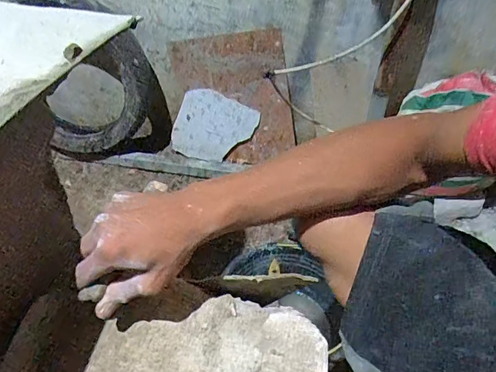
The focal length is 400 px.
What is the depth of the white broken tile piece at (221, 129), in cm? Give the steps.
Opposite edges: (179, 110), (250, 137)
True size ~ 24.6 cm
Apparent size = sqrt((250 - 179)**2 + (137 - 110)**2) = 76 px
Distance from the camera = focal length * true size / apparent size = 400 * 24.6 / 76 = 129.5 cm
